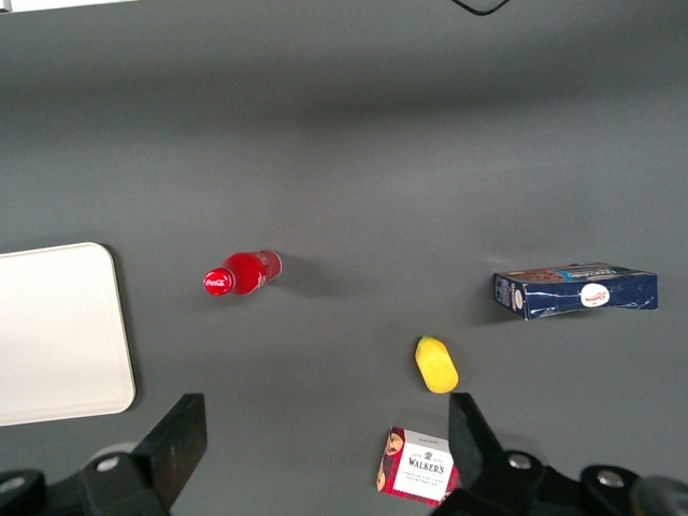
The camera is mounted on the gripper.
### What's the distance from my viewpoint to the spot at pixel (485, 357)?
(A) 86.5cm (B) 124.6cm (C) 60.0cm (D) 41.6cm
C

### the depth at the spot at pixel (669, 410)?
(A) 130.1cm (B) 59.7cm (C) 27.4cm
B

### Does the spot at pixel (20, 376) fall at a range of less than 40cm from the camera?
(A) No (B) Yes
A

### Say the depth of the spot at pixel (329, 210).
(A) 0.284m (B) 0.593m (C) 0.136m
B

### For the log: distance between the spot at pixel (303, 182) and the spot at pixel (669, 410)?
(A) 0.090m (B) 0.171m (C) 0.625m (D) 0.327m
C

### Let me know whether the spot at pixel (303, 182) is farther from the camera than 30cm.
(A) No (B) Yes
B

